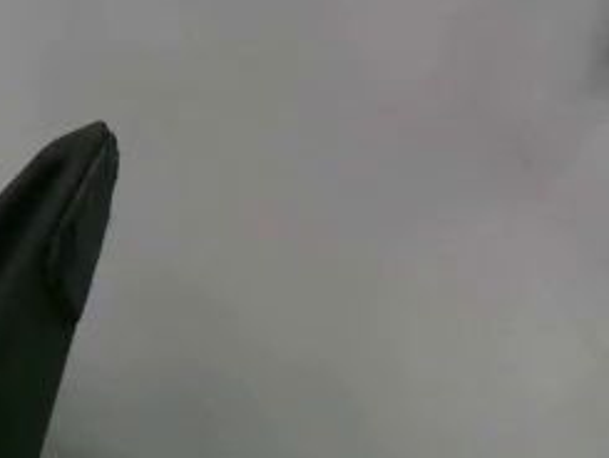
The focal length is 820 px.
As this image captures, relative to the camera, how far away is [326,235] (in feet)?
1.222

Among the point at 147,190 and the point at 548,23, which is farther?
the point at 147,190

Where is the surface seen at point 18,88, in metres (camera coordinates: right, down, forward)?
(-0.130, -0.065, 0.382)

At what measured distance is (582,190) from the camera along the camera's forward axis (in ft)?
0.990

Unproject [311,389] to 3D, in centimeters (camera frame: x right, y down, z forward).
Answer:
(0.5, 8.9, 46.7)

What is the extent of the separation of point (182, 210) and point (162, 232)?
0.082 feet

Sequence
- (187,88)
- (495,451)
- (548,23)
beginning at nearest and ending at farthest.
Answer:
(548,23) < (187,88) < (495,451)

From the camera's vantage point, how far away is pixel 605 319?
0.345 m

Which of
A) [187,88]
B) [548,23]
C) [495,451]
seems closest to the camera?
[548,23]

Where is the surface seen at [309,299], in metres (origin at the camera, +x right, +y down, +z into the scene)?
(0.003, 0.035, 0.410)

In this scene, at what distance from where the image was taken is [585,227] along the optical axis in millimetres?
313

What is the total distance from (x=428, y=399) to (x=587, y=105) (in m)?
0.209

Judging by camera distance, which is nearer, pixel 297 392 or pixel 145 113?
pixel 145 113

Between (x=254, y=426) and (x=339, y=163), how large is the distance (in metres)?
0.240

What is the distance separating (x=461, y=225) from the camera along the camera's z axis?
1.108 ft

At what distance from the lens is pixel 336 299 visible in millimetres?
403

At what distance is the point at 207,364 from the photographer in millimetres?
493

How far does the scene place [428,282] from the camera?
14.53 inches

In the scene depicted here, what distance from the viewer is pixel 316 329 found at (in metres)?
0.427

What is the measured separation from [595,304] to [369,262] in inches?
3.98

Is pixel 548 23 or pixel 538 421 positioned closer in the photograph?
pixel 548 23

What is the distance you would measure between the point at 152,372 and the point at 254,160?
21.7cm

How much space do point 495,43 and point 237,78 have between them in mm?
107
